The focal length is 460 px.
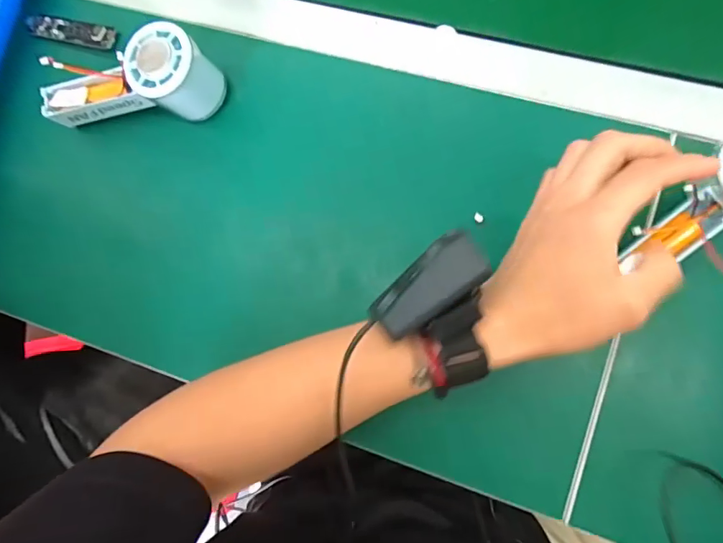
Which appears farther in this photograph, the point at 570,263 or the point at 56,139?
the point at 56,139

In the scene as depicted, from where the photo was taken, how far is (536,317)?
0.823 ft

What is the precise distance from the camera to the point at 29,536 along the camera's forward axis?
0.680 feet

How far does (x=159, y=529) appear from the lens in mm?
235

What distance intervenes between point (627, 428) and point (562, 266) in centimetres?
17.5

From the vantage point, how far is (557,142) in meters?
0.35

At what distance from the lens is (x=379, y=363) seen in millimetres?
266

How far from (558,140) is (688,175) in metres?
0.12

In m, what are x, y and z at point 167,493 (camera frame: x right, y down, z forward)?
(-0.106, 0.121, 0.250)

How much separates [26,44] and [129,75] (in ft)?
0.55

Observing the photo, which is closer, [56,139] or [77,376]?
[56,139]

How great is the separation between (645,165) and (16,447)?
1.930 feet

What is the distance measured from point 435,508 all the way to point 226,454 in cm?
22.3

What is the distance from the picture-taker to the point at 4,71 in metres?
0.43

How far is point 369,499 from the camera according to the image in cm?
36.7

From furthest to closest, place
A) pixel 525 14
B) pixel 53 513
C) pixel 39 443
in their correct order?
1. pixel 525 14
2. pixel 39 443
3. pixel 53 513

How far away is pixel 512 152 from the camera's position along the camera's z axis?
1.172 ft

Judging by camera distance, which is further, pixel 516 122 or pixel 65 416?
pixel 65 416

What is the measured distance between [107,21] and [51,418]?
0.40 metres

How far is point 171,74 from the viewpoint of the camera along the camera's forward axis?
0.34m

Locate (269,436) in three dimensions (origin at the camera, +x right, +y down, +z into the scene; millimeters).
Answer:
(-51, 92, 256)

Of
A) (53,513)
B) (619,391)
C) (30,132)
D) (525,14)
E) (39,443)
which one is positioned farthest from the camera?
(525,14)

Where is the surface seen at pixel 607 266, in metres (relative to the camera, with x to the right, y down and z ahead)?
(0.127, -0.003, 0.236)
